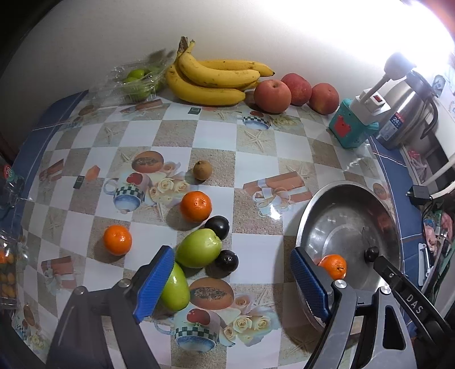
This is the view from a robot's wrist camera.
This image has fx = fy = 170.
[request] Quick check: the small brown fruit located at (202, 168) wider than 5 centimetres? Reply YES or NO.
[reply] NO
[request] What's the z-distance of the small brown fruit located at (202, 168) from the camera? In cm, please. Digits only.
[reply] 21.6
